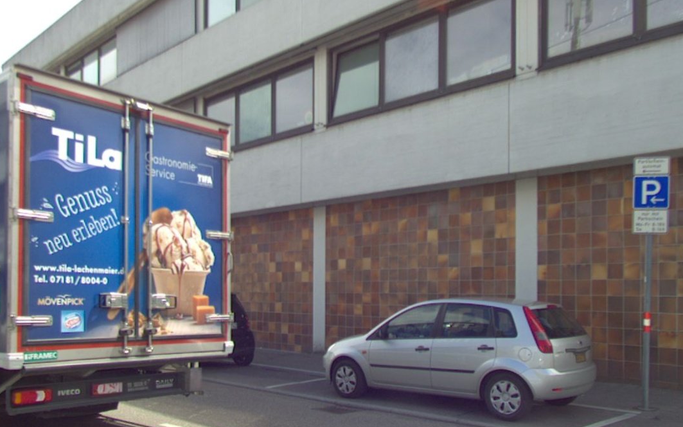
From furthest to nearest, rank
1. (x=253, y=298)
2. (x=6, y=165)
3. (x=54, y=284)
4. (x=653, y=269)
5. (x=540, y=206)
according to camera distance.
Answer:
(x=540, y=206), (x=653, y=269), (x=253, y=298), (x=6, y=165), (x=54, y=284)

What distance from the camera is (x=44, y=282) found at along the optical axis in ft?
14.4

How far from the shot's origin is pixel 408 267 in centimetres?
1326

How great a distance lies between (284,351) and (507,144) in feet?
22.0

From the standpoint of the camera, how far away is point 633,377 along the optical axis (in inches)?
396

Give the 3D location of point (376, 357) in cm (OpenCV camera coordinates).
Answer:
(47, 196, 894)

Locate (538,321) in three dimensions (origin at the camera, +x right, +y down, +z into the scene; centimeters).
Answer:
(234, 128, 783)

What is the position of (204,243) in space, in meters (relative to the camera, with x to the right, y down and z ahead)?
(-1.15, 0.24, 5.27)

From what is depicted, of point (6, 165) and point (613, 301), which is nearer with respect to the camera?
point (6, 165)

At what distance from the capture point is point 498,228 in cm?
1191

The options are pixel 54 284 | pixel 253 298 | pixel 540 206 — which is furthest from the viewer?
pixel 540 206

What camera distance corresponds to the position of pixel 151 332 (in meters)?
4.77

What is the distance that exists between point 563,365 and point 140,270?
512cm

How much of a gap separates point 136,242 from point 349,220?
9843 mm

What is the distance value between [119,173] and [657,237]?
8353 mm

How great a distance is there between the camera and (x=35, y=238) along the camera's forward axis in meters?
4.53

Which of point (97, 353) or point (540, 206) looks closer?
point (97, 353)

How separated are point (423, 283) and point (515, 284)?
6.58 feet

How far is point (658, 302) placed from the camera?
9942mm

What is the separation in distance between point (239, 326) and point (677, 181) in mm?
6210

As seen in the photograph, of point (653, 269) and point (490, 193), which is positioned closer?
point (653, 269)

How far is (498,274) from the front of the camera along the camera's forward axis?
1183cm

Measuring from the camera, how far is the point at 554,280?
1110 centimetres
